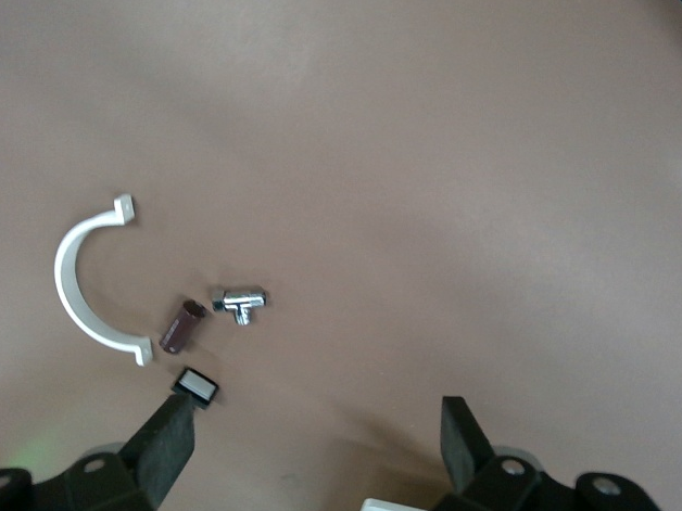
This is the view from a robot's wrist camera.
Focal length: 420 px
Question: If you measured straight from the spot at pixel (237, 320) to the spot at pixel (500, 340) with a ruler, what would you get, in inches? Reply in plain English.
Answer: Taking depth into account, the spot at pixel (237, 320) and the spot at pixel (500, 340) are 12.2 inches apart.

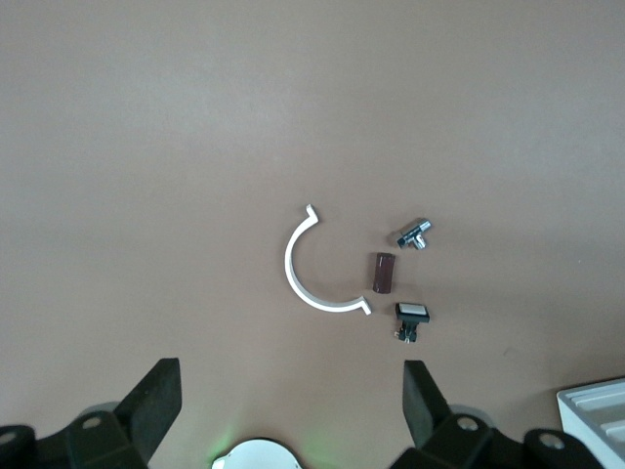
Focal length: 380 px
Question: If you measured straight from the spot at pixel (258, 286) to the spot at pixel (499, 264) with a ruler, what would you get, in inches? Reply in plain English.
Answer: Taking depth into account, the spot at pixel (258, 286) and the spot at pixel (499, 264) are 15.5 inches apart.

